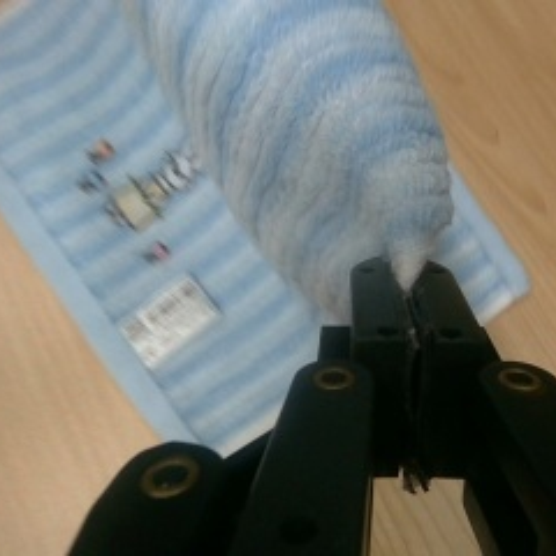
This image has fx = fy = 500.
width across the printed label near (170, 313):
2.6 cm
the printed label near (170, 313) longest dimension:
4.2 cm
